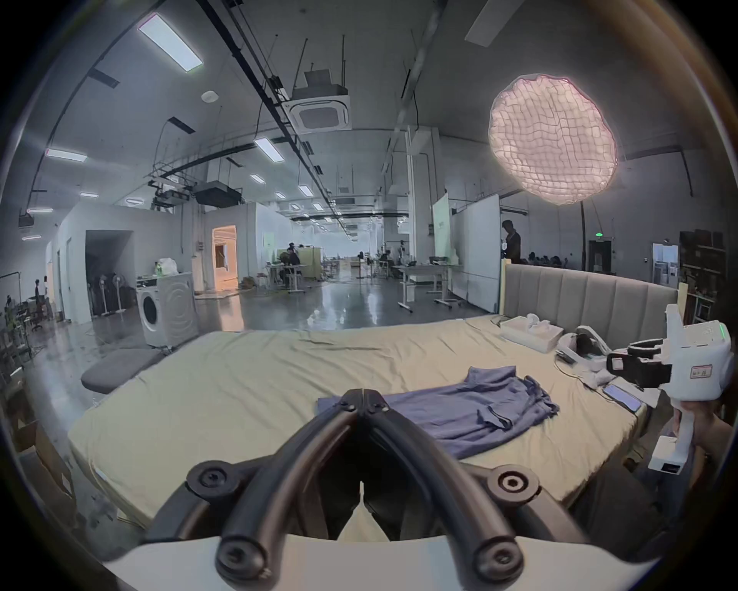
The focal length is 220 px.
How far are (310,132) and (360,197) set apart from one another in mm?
4466

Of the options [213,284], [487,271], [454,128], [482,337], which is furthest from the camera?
[213,284]

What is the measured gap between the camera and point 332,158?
6838mm

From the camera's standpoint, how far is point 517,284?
1.169 m

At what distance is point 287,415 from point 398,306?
3511 mm

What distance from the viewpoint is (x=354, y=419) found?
0.083 meters

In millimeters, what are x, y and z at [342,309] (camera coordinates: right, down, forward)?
(-483, 229, 3936)

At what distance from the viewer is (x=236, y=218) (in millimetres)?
6281

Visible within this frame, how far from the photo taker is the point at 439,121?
4.930 metres

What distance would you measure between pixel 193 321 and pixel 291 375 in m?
2.444

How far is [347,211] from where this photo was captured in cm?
755.8

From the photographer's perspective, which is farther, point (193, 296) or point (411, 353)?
point (193, 296)

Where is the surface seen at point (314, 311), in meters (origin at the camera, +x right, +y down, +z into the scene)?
(-0.976, 0.273, 3.817)

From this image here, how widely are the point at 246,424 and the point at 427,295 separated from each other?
15.433 ft

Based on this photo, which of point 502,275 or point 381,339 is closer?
point 381,339

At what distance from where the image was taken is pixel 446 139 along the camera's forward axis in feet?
19.553

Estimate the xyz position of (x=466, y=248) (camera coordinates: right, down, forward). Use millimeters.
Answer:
(1826, -902, 3810)

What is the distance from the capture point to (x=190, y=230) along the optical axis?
549.3 centimetres

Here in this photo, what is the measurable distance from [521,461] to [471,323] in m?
0.988

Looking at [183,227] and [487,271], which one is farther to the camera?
[183,227]

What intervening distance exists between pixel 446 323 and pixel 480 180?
24.638 feet

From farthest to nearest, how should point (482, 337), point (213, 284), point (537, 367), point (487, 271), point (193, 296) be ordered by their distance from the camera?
point (213, 284), point (487, 271), point (193, 296), point (482, 337), point (537, 367)

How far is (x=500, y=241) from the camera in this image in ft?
8.663
